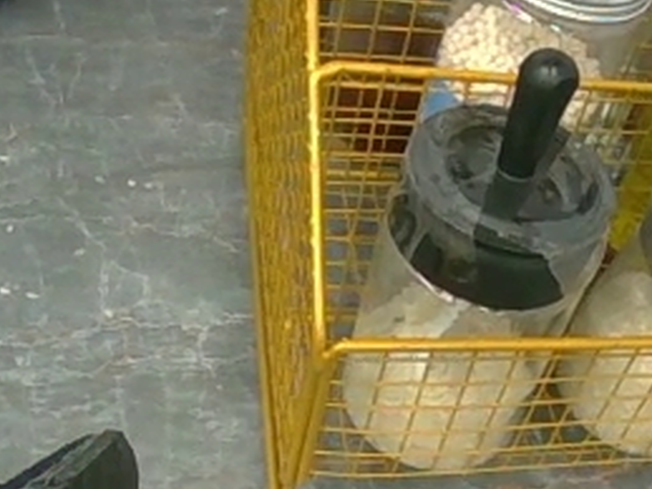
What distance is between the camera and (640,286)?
13.81 inches

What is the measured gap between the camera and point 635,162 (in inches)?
13.94

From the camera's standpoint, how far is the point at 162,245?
47.0 cm

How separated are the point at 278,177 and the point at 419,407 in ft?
0.33

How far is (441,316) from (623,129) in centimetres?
9.0

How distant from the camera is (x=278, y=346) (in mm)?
376

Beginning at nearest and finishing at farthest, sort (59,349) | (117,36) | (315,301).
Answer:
1. (315,301)
2. (59,349)
3. (117,36)

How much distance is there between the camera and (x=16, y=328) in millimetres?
433

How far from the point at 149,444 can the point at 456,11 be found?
190 millimetres

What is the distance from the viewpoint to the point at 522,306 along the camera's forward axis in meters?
0.31

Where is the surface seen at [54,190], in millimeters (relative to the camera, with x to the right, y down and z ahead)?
(-114, -22, 483)

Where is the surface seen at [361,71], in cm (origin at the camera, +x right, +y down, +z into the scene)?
(1.1, -4.9, 31.7)

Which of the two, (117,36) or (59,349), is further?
(117,36)

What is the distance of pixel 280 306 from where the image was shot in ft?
1.23

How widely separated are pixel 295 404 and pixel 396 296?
4.8 cm

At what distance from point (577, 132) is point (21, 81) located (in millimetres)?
287

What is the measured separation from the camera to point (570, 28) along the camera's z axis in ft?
1.07

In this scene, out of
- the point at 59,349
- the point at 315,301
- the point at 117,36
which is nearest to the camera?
the point at 315,301

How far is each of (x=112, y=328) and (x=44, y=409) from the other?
0.04 meters

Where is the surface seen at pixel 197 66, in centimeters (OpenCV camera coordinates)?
(-6.0, -8.6, 55.0)

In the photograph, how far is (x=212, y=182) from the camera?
0.50 m

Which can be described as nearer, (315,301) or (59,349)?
(315,301)
